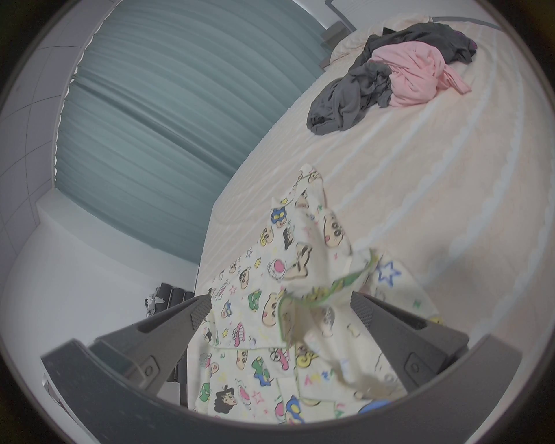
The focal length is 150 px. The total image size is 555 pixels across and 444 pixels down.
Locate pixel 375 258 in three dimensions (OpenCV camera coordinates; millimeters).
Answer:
(113, 42, 151)

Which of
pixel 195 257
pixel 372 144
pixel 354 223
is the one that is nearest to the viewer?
pixel 354 223

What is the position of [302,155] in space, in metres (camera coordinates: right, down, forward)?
(0.073, -0.189, 0.397)

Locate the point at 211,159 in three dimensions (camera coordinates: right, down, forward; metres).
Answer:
(-0.647, -0.614, 1.334)

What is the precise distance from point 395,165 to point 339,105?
0.622 ft

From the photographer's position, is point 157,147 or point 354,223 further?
point 157,147

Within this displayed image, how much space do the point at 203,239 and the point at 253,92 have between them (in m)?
1.822

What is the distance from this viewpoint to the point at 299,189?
324mm

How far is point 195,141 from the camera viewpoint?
1.189 m

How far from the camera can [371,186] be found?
7.64 inches

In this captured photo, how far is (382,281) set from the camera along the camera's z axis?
0.438ft

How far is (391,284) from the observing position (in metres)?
0.125

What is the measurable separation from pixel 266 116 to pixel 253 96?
22.3 centimetres

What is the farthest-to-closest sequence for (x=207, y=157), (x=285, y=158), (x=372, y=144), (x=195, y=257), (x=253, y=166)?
(x=195, y=257), (x=207, y=157), (x=253, y=166), (x=285, y=158), (x=372, y=144)

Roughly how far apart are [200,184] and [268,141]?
3.317 ft

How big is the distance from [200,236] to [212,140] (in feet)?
4.097

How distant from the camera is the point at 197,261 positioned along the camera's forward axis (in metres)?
2.173

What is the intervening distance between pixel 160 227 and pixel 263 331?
209.4 cm

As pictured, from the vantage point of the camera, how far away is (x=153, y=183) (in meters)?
1.320

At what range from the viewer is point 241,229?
1.639 ft

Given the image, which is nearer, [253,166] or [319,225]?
[319,225]

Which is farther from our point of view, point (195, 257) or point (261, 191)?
point (195, 257)

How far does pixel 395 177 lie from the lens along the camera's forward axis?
16.7 cm
